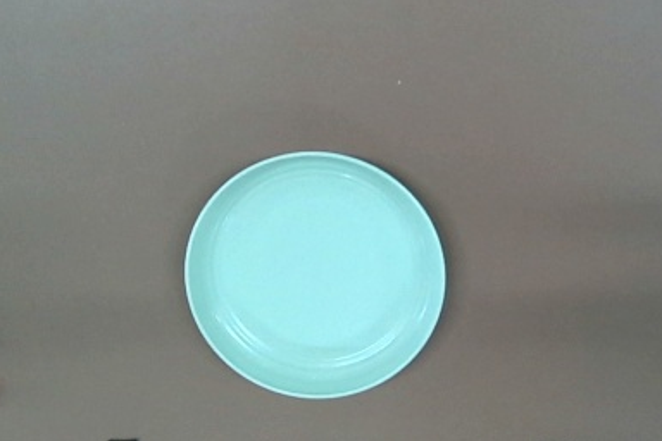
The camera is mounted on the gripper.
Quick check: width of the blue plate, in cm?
About 19.9 centimetres
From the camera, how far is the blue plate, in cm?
About 52.7 centimetres
